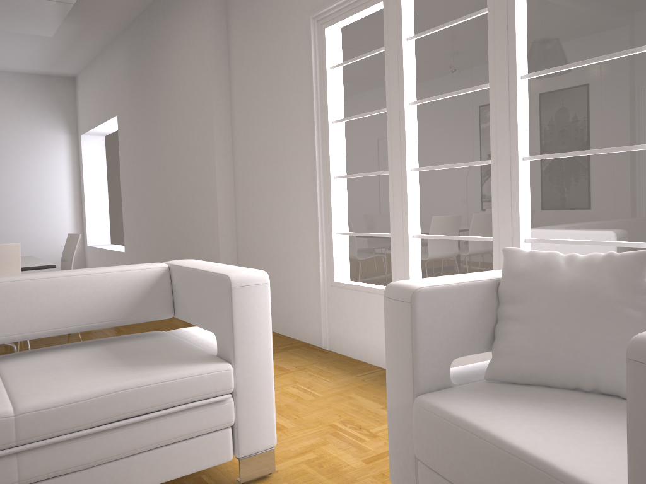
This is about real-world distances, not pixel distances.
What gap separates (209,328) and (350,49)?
237cm

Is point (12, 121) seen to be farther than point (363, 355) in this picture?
Yes

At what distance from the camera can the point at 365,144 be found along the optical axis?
150 inches

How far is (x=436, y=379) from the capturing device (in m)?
1.81

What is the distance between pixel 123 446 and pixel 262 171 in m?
3.24

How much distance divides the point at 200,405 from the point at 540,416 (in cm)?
120

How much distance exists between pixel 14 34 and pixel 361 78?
5.85 metres

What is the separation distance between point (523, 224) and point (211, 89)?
3.45m

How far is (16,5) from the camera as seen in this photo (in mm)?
5924

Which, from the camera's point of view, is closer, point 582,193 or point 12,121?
point 582,193

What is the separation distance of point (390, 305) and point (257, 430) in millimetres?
815

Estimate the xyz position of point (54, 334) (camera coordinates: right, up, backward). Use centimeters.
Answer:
(-114, -44, -237)

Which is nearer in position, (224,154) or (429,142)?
(429,142)

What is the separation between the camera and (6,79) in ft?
30.5

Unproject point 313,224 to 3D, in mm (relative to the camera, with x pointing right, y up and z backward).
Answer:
(-70, 43, -4304)

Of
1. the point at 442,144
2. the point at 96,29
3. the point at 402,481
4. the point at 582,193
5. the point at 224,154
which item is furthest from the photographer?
the point at 96,29

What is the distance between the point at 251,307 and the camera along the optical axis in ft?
7.24

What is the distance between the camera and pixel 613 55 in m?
2.41

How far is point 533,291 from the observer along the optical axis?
1.83 meters

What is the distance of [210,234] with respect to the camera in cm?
547

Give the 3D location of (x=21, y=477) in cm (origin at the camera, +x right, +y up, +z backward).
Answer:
(-94, -77, -175)

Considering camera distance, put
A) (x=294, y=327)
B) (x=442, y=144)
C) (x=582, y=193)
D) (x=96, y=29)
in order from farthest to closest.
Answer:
(x=96, y=29) → (x=294, y=327) → (x=442, y=144) → (x=582, y=193)

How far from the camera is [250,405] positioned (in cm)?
221
